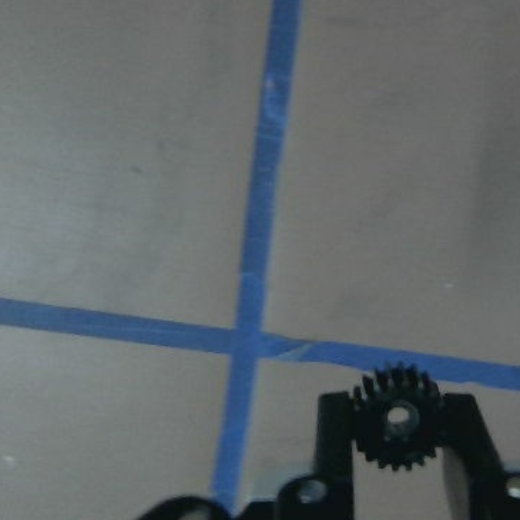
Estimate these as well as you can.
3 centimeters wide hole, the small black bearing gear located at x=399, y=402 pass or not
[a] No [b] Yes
b
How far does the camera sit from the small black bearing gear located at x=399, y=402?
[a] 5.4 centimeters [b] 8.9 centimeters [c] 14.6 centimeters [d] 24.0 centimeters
c
